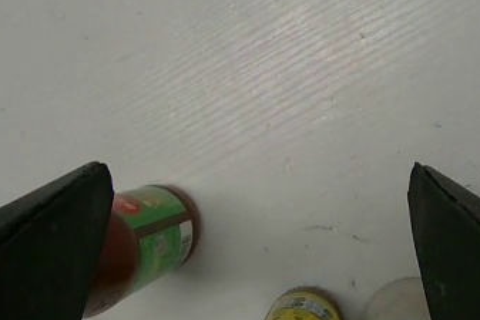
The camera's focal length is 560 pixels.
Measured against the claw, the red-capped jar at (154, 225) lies left.
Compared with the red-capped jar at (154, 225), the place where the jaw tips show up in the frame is higher.
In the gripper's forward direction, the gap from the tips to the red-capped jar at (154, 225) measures 0.054 m.
